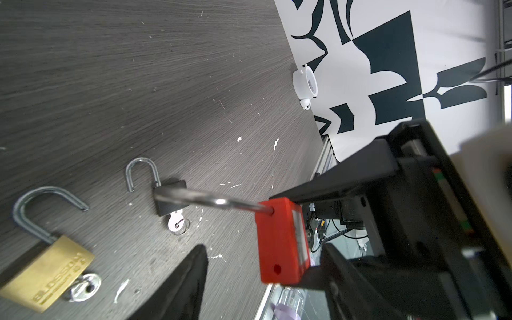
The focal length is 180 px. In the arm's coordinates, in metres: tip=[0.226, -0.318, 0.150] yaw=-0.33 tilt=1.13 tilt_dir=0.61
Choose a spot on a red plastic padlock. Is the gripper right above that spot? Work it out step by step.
Red plastic padlock: at (282, 243)
Where the gripper would land: (259, 256)
Offset right in the picture: about 0.004 m
Offset up in the picture: about 0.006 m
Picture right, in the arm's axes = (cos(yaw), sin(yaw)) = (cos(-0.33), sin(-0.33)) = (0.946, -0.324)
Picture up, in the arm's axes = (-sin(yaw), cos(yaw)) = (0.324, 0.946)
Move = offset right * picture right + offset up * picture up = 0.004 * (0.946, -0.324) + 0.006 * (0.324, 0.946) = (0.006, 0.004) m
Target = tip + move = (0.226, -0.318) + (0.006, 0.004) = (0.232, -0.314) m
Distance to move = sqrt(0.006^2 + 0.004^2) = 0.007 m
Lined up (within 0.02 m)? 0.007 < 0.02, so yes
